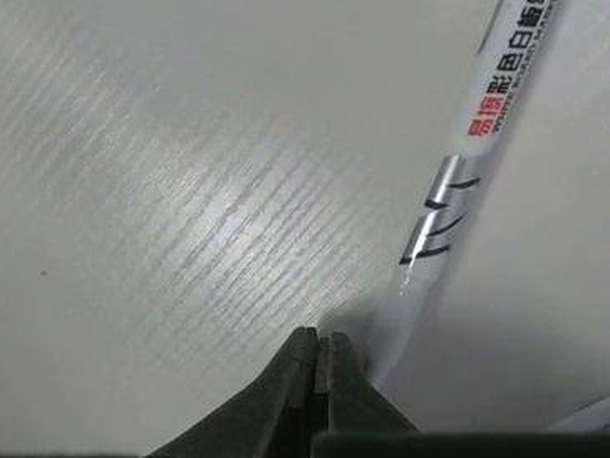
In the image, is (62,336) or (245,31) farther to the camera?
(62,336)

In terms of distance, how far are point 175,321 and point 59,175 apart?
0.154 feet

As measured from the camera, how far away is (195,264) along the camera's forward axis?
15.9 cm

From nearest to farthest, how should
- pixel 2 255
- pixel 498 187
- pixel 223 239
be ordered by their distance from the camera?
pixel 498 187 < pixel 223 239 < pixel 2 255

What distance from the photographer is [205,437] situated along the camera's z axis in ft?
0.277

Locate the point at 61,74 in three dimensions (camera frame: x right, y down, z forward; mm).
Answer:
(-59, -37, 165)

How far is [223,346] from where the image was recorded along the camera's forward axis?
159 millimetres

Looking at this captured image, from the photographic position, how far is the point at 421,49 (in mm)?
136

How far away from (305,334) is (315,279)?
1.6 centimetres

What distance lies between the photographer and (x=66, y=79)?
0.165 meters

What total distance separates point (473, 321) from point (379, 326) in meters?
0.020

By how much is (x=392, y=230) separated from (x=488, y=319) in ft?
0.091

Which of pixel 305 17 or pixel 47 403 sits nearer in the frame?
pixel 305 17

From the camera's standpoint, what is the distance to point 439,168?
0.134 m

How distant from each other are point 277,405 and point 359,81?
74 millimetres

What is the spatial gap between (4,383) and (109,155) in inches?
2.87

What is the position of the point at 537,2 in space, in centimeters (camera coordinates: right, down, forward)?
(4.3, -4.2, 12.2)

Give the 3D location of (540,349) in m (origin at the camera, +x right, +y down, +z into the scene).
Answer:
(0.049, 0.025, 0.134)

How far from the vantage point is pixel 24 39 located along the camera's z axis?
16.8 centimetres

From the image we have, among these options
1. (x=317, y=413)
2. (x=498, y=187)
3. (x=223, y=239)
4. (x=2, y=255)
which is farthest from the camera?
(x=2, y=255)

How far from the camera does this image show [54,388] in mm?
178

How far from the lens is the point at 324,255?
14.8 cm

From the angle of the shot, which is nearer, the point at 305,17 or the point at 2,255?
the point at 305,17
